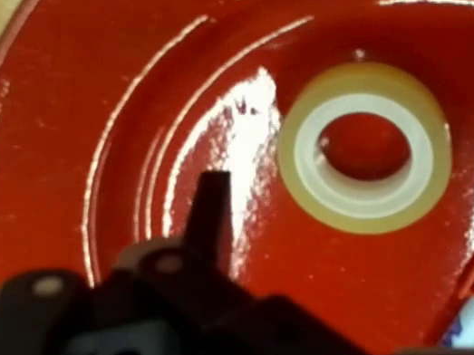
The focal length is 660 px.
<question>How far should the jaws open to grab the tape roll seen at (x=362, y=206), in mm?</question>
<answer>45</answer>
<question>Depth reading at the tape roll seen at (x=362, y=206), in mm?</question>
<answer>182</answer>
